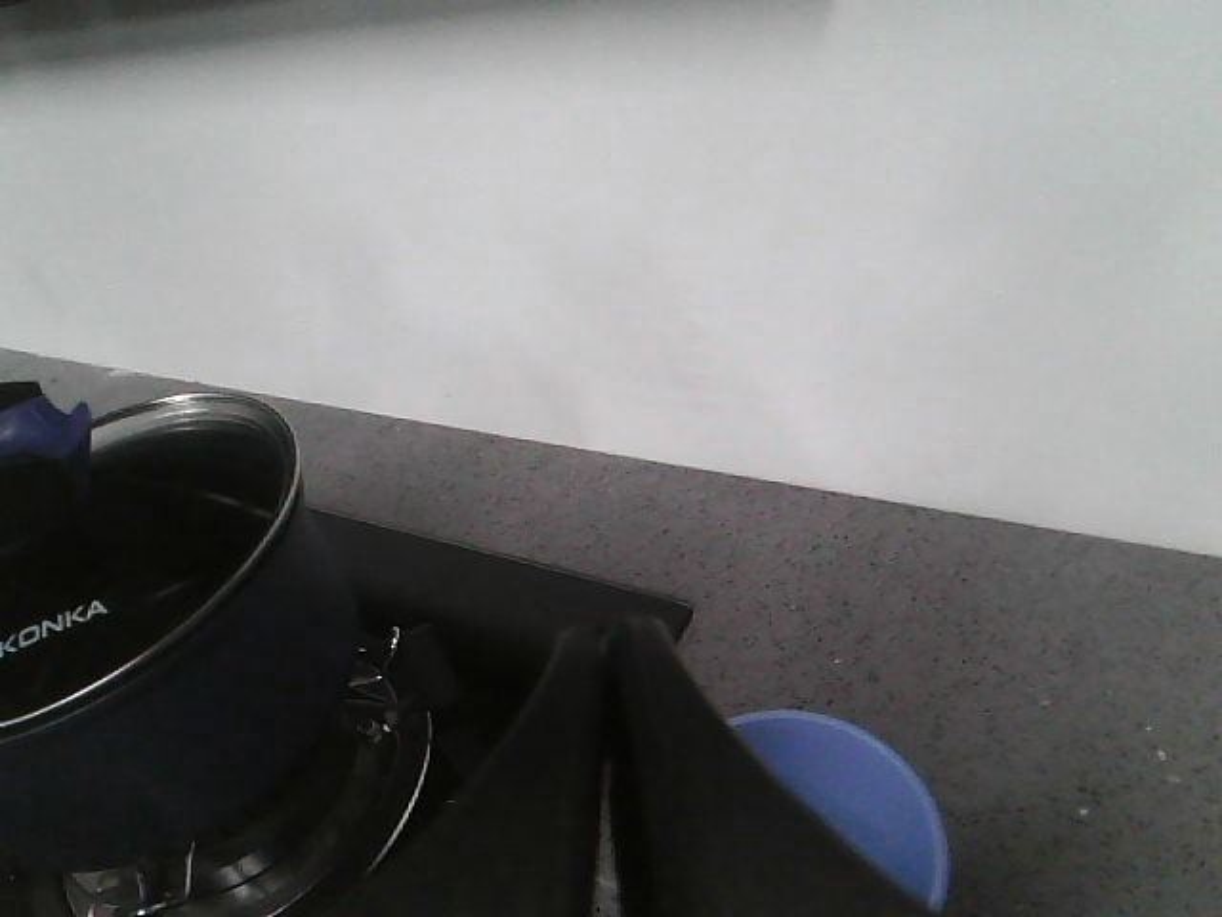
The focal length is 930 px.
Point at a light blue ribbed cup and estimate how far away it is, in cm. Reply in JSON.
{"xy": [833, 765], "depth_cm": 27.7}
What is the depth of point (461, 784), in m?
0.41
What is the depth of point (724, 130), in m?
0.43
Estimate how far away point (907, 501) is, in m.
0.49
